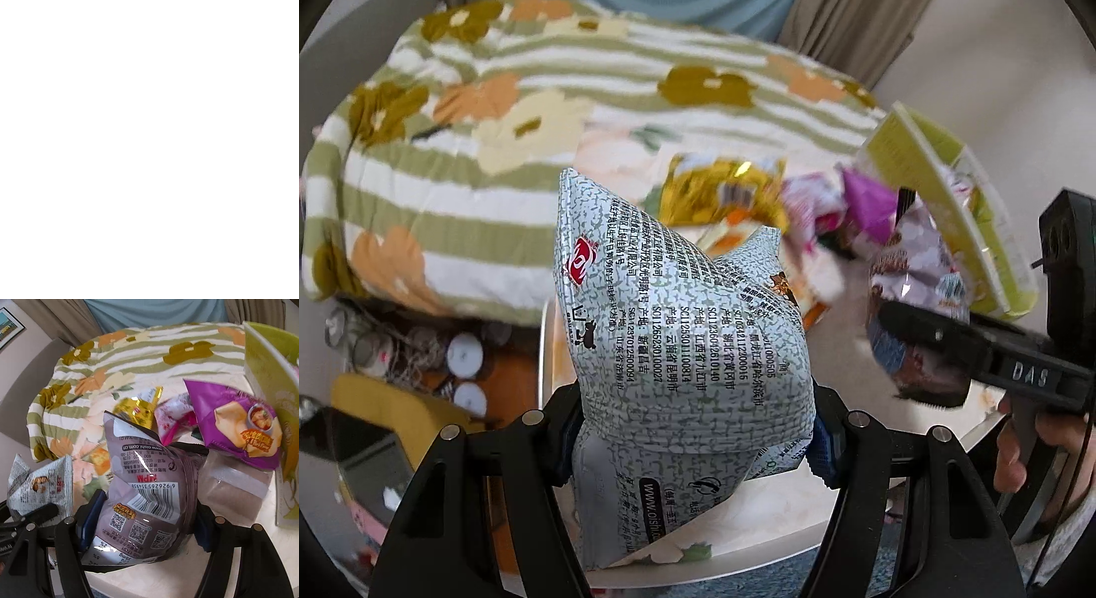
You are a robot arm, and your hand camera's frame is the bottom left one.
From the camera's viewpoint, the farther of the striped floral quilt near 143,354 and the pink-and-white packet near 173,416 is the striped floral quilt.
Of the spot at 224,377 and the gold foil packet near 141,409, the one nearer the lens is the gold foil packet near 141,409.
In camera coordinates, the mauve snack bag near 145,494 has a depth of 7.4 cm.
